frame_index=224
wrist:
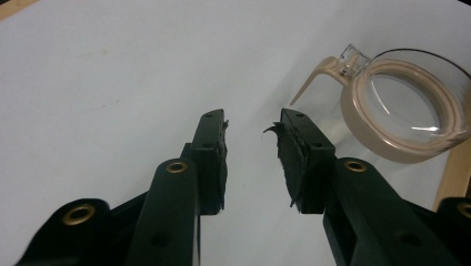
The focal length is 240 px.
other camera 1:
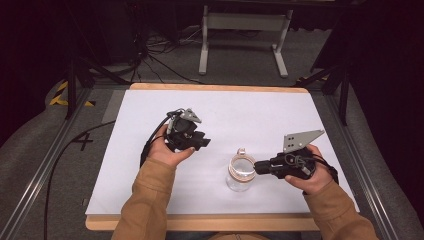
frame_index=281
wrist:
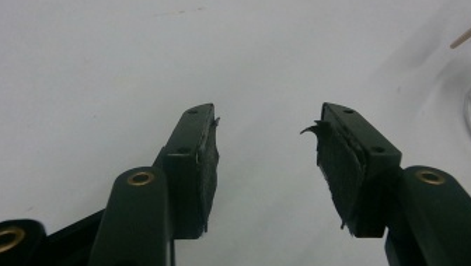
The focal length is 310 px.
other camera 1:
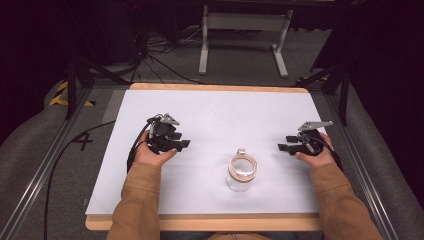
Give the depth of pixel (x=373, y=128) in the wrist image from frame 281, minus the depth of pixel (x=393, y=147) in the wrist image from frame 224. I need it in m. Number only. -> -0.067
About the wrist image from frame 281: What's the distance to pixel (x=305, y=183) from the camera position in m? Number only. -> 0.177
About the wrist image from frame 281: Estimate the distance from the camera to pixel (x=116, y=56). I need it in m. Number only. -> 0.202
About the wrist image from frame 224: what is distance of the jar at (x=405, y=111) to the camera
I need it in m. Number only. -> 0.174
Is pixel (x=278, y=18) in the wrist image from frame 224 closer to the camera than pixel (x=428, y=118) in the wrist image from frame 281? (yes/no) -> No
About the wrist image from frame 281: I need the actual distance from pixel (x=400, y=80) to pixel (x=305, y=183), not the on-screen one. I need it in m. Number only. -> 0.109
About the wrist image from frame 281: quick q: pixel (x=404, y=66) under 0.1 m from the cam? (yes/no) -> No
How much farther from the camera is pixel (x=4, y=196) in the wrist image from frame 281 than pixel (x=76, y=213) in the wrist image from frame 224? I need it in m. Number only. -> 0.100
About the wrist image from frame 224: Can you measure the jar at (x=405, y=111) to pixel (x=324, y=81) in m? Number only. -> 0.126
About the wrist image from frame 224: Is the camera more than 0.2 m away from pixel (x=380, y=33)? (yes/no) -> Yes
